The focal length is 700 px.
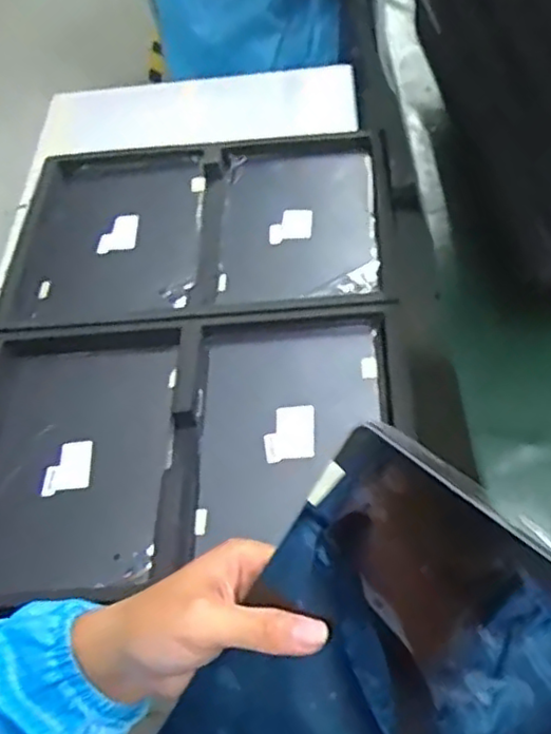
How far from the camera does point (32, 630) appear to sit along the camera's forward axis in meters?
0.385

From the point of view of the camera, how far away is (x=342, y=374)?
2.176 ft

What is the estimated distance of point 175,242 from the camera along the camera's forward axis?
806 millimetres

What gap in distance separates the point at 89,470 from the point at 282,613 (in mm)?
352

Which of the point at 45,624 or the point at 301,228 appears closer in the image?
the point at 45,624

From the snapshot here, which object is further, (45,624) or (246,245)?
(246,245)

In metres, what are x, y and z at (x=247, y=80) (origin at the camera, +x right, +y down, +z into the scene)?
(-0.035, -0.390, 1.015)

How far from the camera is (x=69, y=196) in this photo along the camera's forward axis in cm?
87.6

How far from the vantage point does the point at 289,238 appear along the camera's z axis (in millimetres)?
789

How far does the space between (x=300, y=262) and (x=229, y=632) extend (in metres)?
0.504

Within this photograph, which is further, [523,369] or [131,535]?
[131,535]

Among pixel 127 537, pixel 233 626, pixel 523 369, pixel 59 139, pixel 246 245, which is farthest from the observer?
pixel 59 139

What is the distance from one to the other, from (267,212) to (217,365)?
0.705ft

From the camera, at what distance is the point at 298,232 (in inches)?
31.28

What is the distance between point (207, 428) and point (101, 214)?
32.3cm

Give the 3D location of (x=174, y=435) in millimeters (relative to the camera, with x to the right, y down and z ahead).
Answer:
(-91, 65, 643)

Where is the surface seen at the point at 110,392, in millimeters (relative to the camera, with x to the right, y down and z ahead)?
(-154, 28, 674)

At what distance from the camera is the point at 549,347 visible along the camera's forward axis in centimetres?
51.4

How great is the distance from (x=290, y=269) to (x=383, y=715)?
46.2 centimetres

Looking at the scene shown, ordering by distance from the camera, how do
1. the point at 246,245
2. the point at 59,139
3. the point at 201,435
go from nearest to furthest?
the point at 201,435, the point at 246,245, the point at 59,139

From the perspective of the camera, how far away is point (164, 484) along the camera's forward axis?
60.8cm

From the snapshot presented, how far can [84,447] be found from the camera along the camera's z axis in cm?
65.1

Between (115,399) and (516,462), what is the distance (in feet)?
1.234
